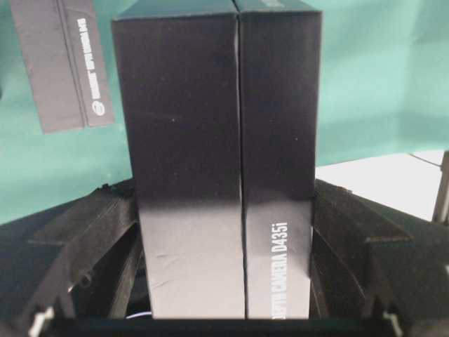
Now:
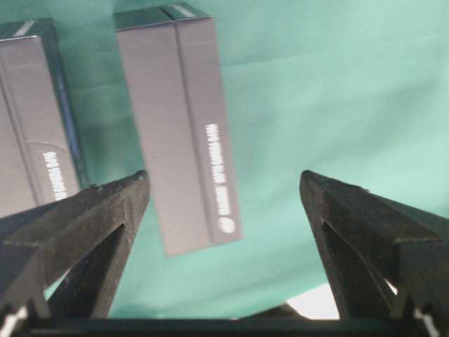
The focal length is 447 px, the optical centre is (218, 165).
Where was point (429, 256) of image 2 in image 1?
on the gripper
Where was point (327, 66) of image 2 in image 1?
out of view
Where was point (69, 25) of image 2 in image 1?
out of view
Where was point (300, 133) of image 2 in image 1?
hidden
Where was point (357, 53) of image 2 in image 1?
out of view
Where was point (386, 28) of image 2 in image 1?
out of view
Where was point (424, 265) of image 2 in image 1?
on the gripper
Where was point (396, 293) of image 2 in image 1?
on the gripper
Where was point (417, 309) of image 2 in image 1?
on the gripper
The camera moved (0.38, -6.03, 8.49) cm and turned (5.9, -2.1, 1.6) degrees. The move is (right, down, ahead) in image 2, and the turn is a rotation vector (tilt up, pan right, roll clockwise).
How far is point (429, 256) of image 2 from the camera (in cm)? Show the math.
In image 1: it moves with the camera, so can't triangulate
Depth by eye ≈ 8.8 cm
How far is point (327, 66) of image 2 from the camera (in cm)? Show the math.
In image 1: out of view, so can't triangulate
Depth by eye ≈ 36.2 cm
